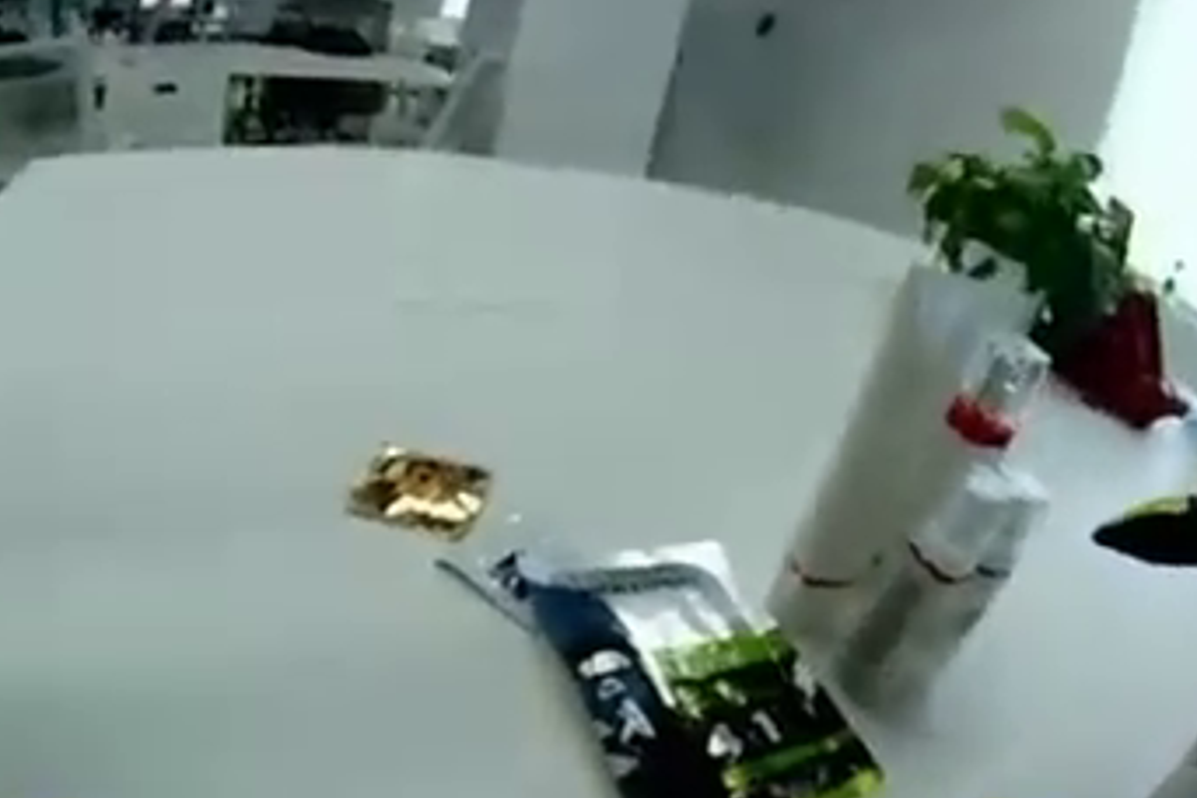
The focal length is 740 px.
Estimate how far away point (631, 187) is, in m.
1.158
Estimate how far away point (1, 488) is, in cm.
32.2
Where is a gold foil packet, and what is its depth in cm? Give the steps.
Pixel: (411, 488)
Endpoints: (360, 476), (479, 506)
Size in the image = √((479 − 360)² + (506 − 476)²) = 123 px
Actual size ≈ 6.5 cm
Depth = focal length × actual size / size in the image = 740 × 6.5 / 123 = 39.1 cm
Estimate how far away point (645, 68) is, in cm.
277.2
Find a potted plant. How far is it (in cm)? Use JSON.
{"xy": [1034, 211], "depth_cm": 77.9}
